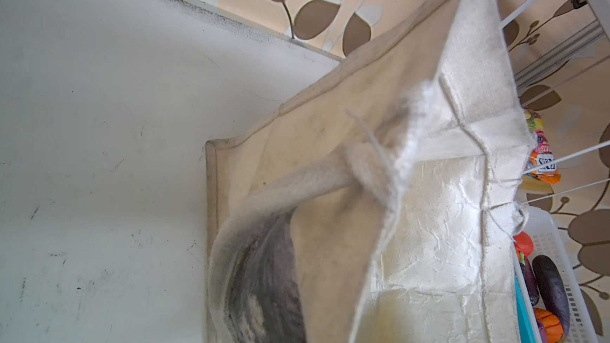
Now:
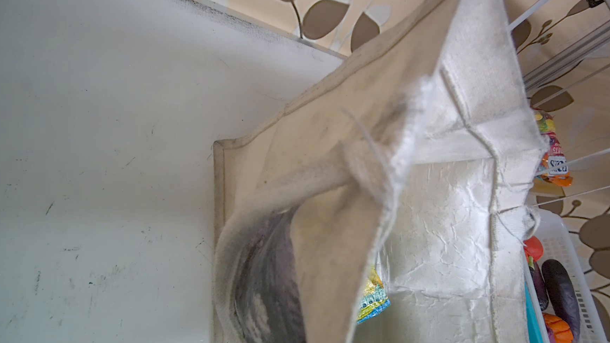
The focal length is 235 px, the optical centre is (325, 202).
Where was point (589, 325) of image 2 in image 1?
[578, 319]
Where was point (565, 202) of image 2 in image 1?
[554, 199]
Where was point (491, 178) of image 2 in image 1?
[482, 175]
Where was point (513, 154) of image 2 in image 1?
[503, 150]
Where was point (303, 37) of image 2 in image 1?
[294, 38]
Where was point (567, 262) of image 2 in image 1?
[557, 257]
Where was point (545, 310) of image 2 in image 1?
[536, 305]
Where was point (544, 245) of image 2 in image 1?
[534, 242]
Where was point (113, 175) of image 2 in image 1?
[101, 178]
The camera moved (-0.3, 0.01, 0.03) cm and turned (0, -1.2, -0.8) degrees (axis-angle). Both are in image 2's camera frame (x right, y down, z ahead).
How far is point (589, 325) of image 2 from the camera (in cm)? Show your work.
Same point in image 1: (578, 319)
Lens distortion: small, but non-square pixels can throw off triangulation
Depth: about 52.3 cm
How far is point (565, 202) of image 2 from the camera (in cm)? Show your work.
Same point in image 1: (554, 199)
Lens distortion: small
Without the rotation = (554, 199) rotated by (0, 1.2, 0.8) degrees = (564, 202)
Disparity in x = 564 - 565 = -1 px, too small to triangulate
Depth: about 65.4 cm
